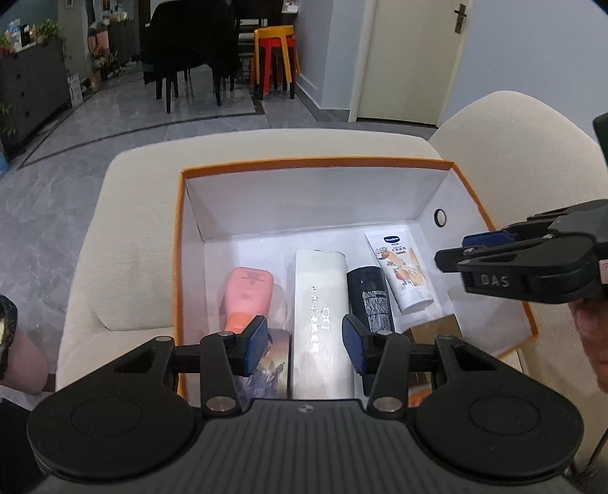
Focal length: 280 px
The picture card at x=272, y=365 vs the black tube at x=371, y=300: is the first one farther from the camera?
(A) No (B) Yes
A
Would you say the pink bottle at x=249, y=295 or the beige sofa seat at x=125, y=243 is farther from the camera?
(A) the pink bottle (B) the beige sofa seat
B
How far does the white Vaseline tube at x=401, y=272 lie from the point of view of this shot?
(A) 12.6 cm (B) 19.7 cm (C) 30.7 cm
C
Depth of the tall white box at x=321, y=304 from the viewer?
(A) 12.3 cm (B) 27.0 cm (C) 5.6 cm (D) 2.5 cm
B
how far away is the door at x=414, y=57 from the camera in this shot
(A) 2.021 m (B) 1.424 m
B
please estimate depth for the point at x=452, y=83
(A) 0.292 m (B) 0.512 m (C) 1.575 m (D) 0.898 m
C
